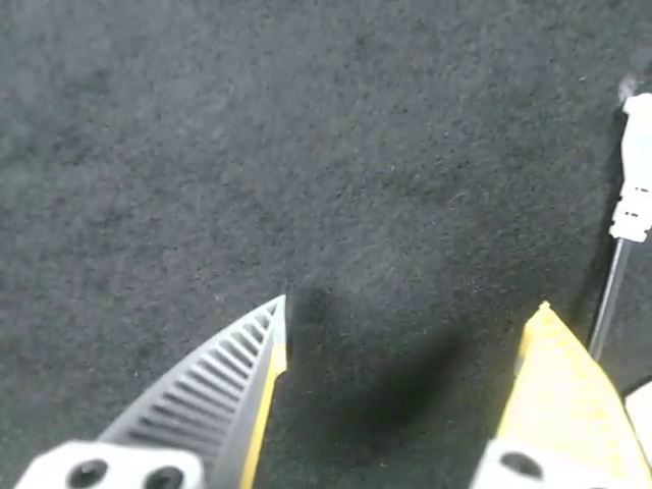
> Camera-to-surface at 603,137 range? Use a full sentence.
The distance from the camera to the surface at 603,137 is 5.5 inches.
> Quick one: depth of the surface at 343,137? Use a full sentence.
Judging by eye, the surface at 343,137 is 5.2 inches from the camera.
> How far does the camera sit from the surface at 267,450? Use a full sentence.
The z-distance from the camera to the surface at 267,450 is 6.1 inches.
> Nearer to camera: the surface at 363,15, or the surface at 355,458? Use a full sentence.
Between the surface at 363,15 and the surface at 355,458, the one more in the foreground is the surface at 363,15.
